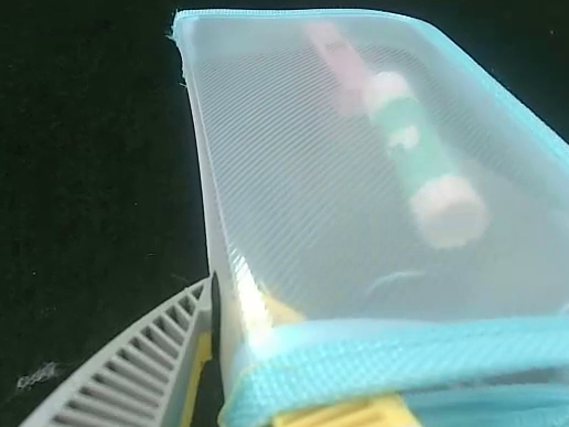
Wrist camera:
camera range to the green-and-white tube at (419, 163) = 22.5 centimeters
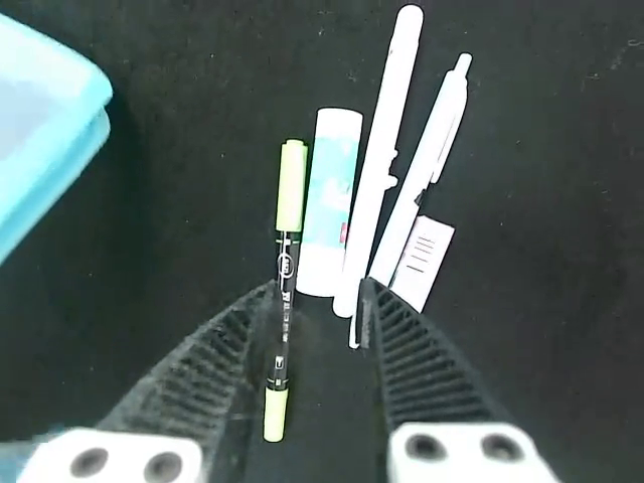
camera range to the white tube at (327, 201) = 19.9 centimeters
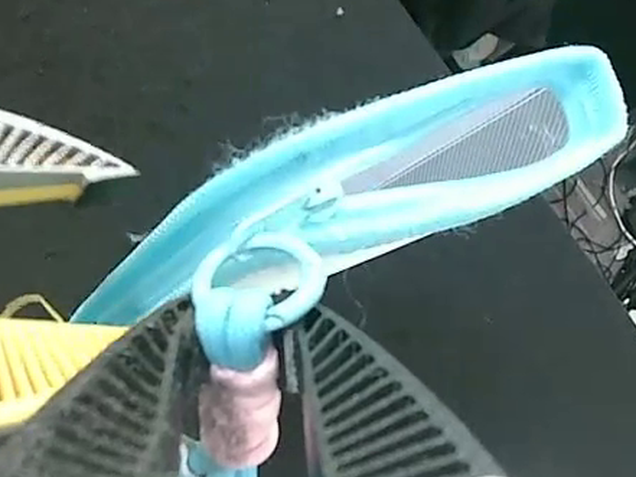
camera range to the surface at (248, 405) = 12.7 centimeters
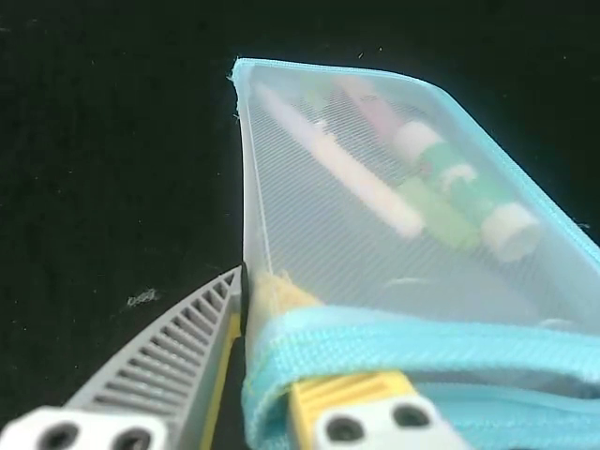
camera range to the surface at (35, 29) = 26.2 centimeters
